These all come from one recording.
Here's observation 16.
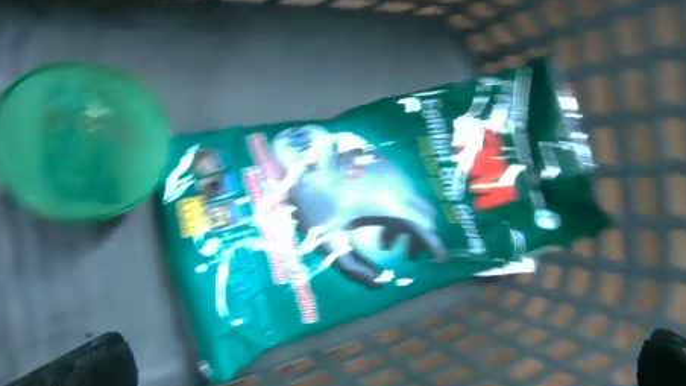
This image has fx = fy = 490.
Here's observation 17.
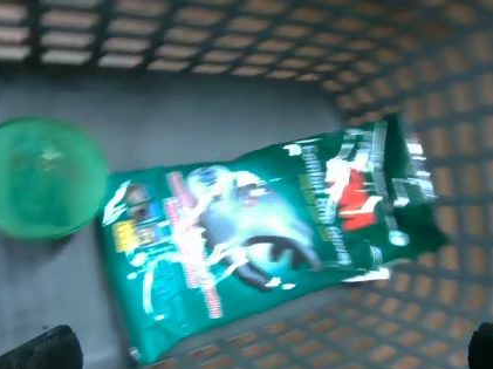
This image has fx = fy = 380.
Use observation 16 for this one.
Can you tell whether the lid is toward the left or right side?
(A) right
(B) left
B
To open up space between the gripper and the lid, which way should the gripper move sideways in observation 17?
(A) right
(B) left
A
